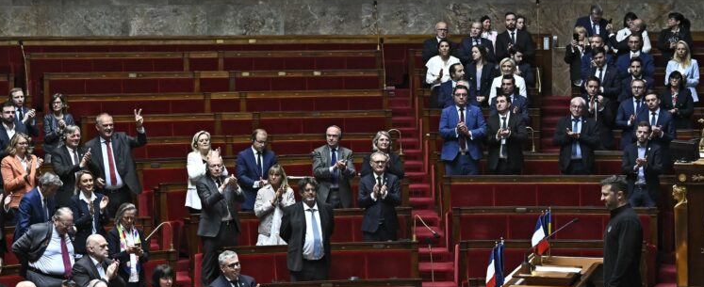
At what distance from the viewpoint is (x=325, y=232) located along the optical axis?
49.8 ft

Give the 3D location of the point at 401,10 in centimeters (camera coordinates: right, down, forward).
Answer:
(42, -111, 2542)

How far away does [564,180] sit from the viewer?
1707cm

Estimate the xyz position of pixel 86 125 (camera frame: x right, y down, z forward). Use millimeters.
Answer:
(-1633, -110, 18730)

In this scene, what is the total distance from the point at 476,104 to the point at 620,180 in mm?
6165

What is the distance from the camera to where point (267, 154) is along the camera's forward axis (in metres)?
16.9

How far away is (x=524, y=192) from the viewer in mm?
17119

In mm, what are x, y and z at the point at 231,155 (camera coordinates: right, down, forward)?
(-728, 74, 18380)

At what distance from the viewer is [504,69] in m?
18.9

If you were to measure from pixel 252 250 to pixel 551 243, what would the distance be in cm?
153

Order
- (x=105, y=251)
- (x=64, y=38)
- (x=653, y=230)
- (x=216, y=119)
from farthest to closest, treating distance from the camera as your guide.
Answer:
(x=64, y=38) → (x=216, y=119) → (x=653, y=230) → (x=105, y=251)

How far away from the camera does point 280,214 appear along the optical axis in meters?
15.8

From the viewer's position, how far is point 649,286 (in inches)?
612

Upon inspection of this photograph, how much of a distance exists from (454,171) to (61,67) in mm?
4592

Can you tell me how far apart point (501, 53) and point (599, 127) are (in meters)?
2.32

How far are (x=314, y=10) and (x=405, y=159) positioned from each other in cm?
575

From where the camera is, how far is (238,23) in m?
25.2

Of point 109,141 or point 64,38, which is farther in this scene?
point 64,38

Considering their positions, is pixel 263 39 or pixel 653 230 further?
pixel 263 39

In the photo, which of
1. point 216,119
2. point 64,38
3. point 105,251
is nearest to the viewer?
point 105,251

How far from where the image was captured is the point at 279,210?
15.8 meters

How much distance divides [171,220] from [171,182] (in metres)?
0.78

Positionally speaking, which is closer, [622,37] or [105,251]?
[105,251]
